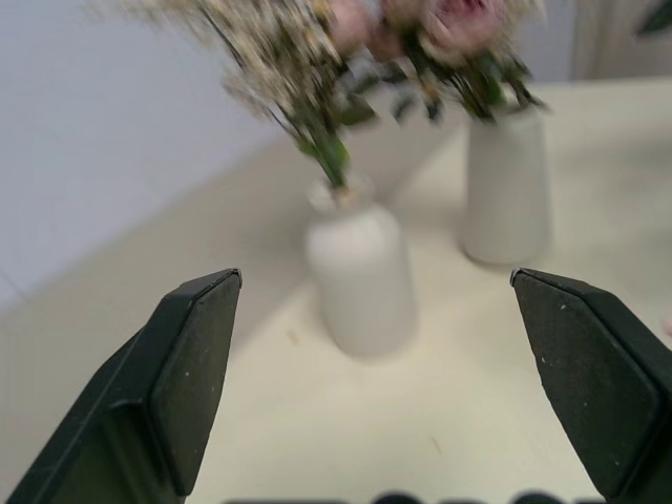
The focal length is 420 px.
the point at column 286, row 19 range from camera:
23.9 centimeters
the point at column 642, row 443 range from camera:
6.1 centimeters
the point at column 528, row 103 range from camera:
30.3 centimeters
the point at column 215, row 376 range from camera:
8.5 centimeters
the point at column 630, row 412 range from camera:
6.3 centimeters
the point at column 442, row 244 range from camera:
44.4 centimeters
